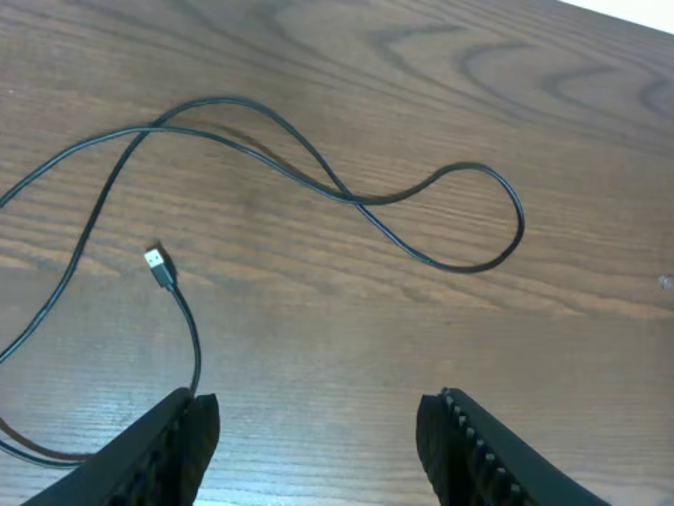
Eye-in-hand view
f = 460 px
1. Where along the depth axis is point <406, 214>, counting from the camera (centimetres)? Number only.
43.1
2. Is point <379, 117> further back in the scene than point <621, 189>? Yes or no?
No
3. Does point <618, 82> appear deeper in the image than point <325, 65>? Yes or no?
Yes
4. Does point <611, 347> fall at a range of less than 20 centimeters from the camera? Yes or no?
No
